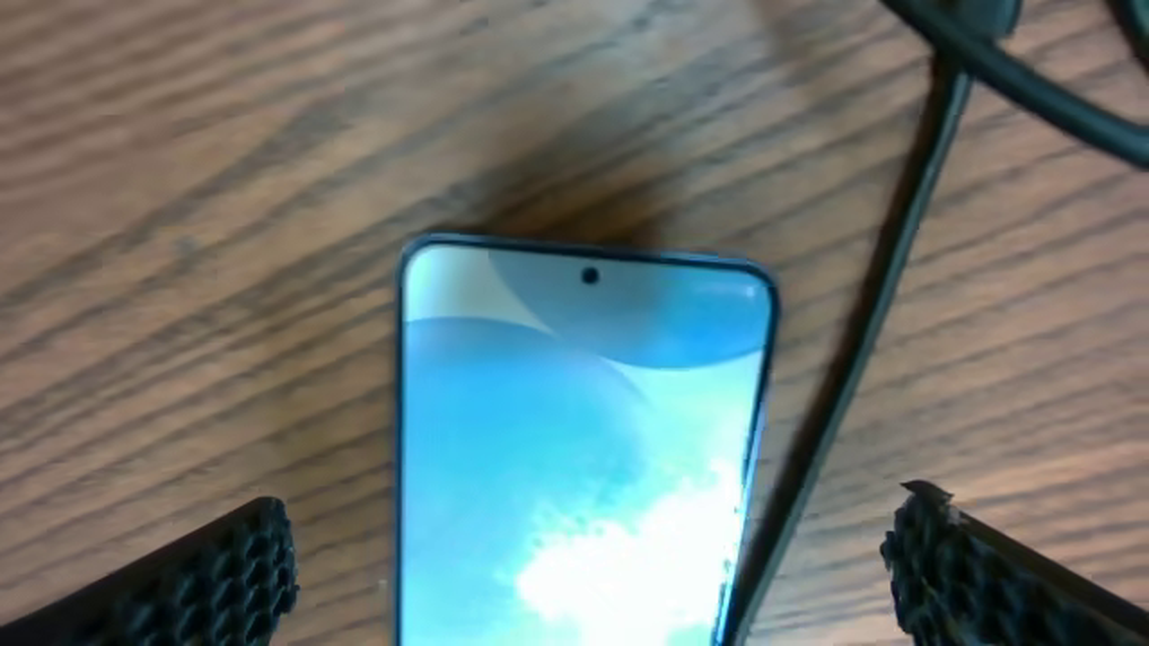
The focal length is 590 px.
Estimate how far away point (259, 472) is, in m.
0.133
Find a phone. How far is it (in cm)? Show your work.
Position in the image: (584, 350)
Edges: (399, 439), (757, 444)
Span in pixels = sqrt((757 - 399)^2 + (444 - 439)^2) = 358 px
True span: about 7.7 cm
Distance from the camera = focal length * true span / span in pixels = 590 * 7.7 / 358 = 12.7 cm
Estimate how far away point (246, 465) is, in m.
0.133
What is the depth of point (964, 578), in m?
0.077
